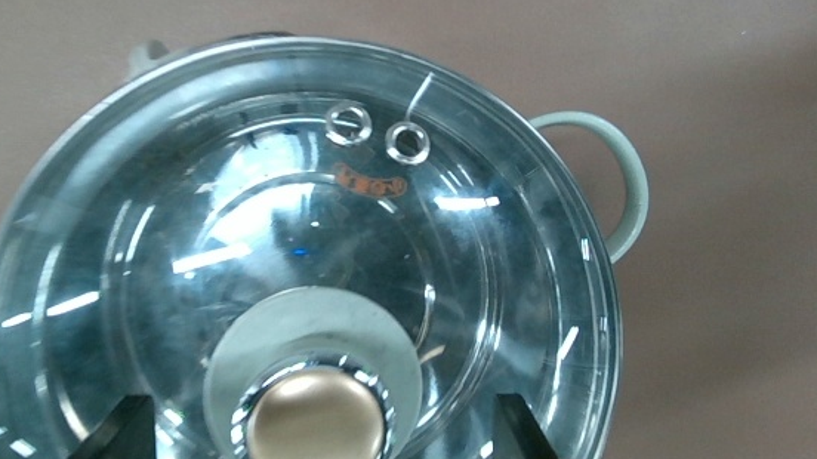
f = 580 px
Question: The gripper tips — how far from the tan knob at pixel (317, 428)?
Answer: 0.7 cm

